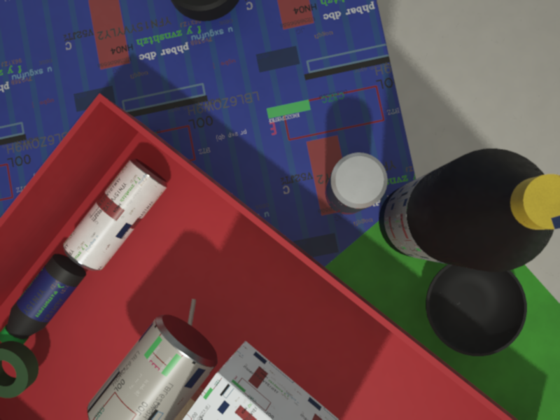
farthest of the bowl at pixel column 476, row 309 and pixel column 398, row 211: the bowl at pixel column 476, row 309
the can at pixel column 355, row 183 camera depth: 433 millimetres
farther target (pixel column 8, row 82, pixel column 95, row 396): pixel column 8, row 82
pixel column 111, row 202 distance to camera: 524 millimetres
